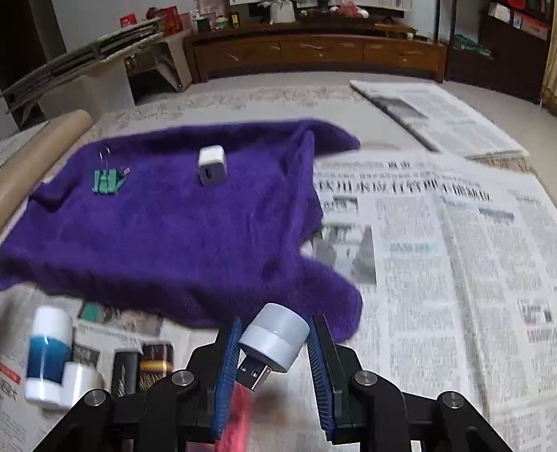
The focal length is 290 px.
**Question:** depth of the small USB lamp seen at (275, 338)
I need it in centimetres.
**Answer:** From the viewpoint of this photo, the small USB lamp seen at (275, 338) is 11 centimetres away.

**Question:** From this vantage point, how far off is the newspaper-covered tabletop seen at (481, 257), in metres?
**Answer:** The distance between the lens and the newspaper-covered tabletop seen at (481, 257) is 0.20 metres.

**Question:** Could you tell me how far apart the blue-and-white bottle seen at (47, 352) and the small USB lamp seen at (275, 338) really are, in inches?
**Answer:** As the crow flies, the blue-and-white bottle seen at (47, 352) to the small USB lamp seen at (275, 338) is 7 inches.

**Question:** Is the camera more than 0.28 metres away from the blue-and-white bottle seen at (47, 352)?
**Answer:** no

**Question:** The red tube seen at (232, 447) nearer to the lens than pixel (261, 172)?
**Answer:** yes

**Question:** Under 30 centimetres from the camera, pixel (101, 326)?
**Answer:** yes

